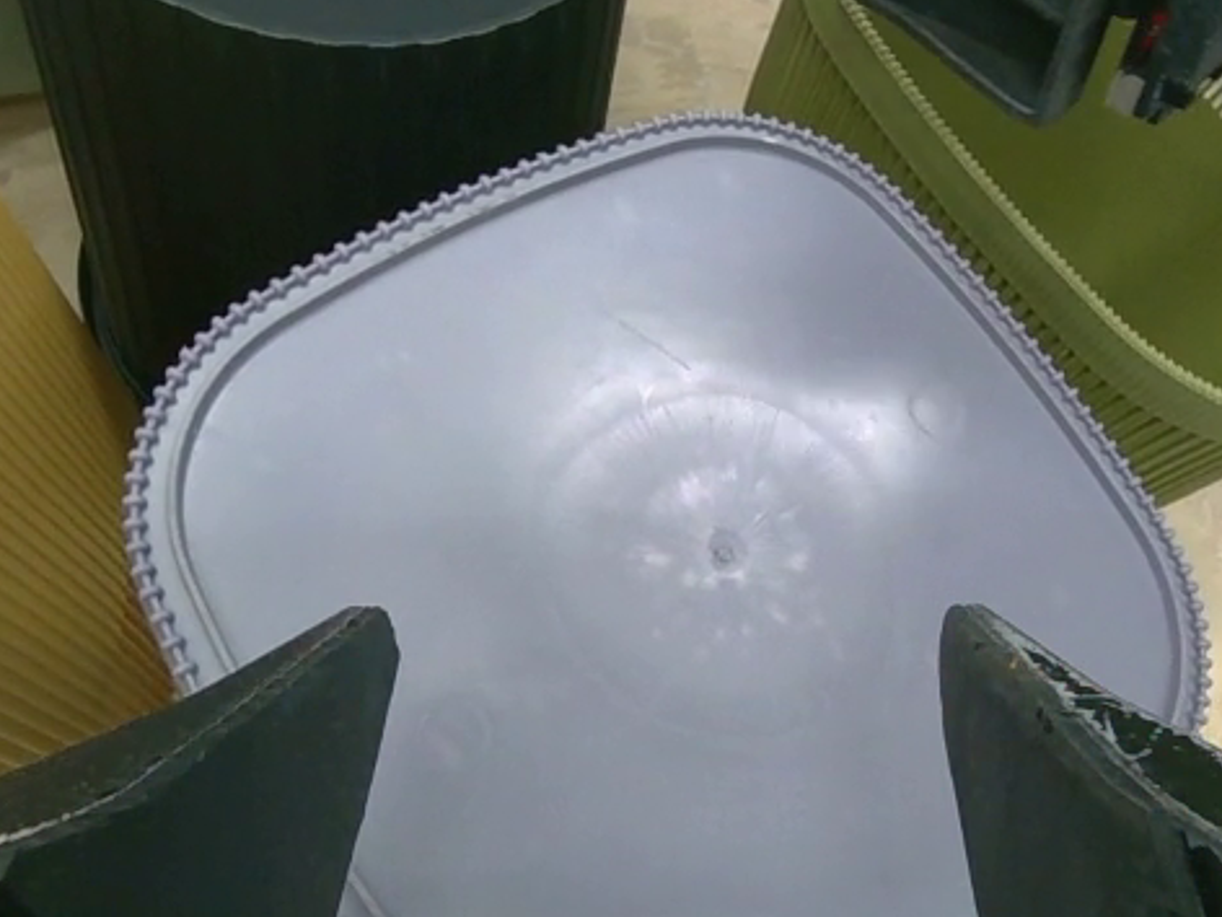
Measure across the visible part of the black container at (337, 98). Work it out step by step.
Real size ≈ 17.2 cm
Edge pixels: (47, 98), (607, 98)
Size in the image = 607 - 47 = 560 px
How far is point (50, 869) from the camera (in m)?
0.069
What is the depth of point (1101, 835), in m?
0.089
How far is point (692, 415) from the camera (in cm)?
24.6
